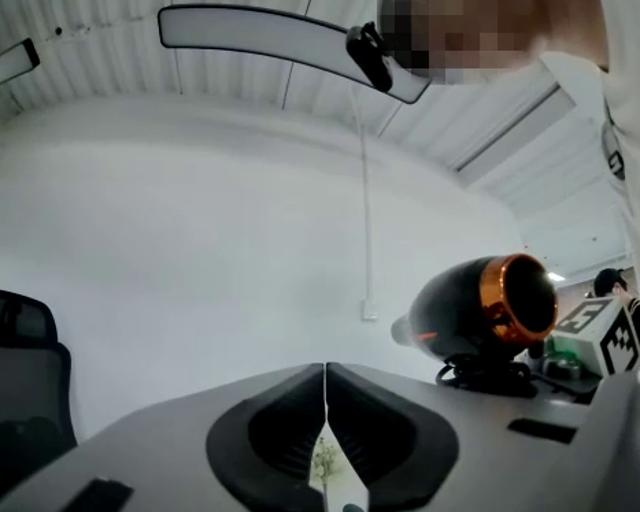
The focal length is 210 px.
Tell me the distance from the camera to pixel x=147, y=318. Answer in inches.

~25.9 inches

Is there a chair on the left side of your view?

Yes, part of a dark office chair is visible at the left edge.

What's the z-distance of pixel x=461, y=125 from the camera in inches?

~48.4 inches

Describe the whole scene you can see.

You are looking across a grey surface in a bright room with plain white walls, with your dark gripper fingers at the bottom of the view. A black and copper-coloured hair dryer sits to the right, near a white box with black marker patterns, and part of an office chair is on the left. Someone whose face is blurred is at the top right, and another person in a dark cap is in the background.

Depth-wise, which is further back, the dryer @ x=487, y=311 or pixel x=219, y=273?

pixel x=219, y=273

How far away from the viewer does pixel x=281, y=316 sit in inches?

~32.2 inches

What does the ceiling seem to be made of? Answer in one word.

Metal

